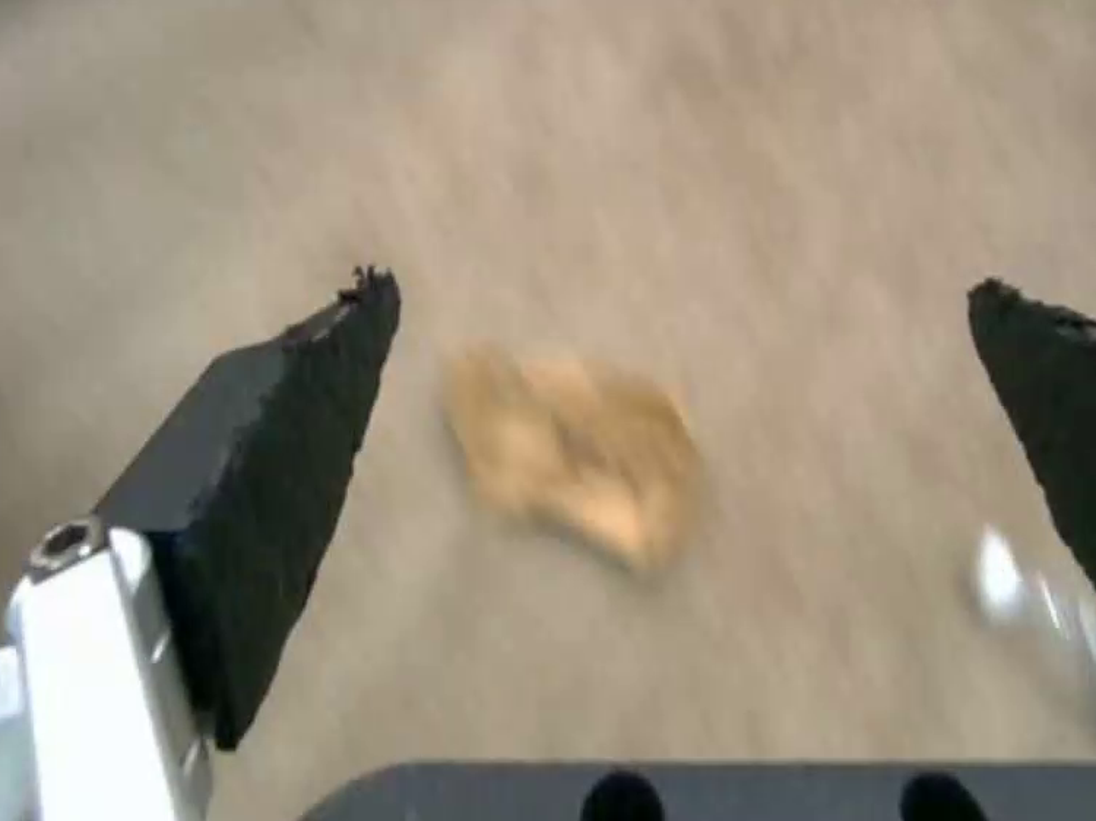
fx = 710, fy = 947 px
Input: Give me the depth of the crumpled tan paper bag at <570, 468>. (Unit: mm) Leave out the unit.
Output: 490
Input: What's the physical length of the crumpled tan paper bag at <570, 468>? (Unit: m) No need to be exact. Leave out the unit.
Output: 0.20
